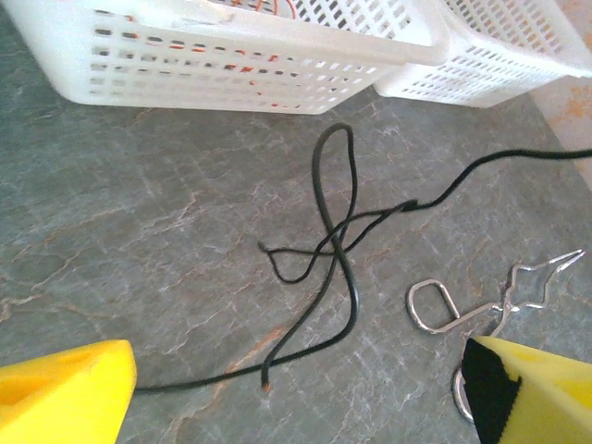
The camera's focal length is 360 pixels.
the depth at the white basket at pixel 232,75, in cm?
Its depth is about 20.5 centimeters.

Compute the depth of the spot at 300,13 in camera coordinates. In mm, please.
The spot at 300,13 sits about 325 millimeters away.

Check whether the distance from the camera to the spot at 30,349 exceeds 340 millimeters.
nope

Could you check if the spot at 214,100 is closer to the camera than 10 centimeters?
nope

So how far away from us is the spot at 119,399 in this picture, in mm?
88 millimeters.

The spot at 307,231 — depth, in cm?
The camera is 25.2 centimeters from the spot at 307,231.

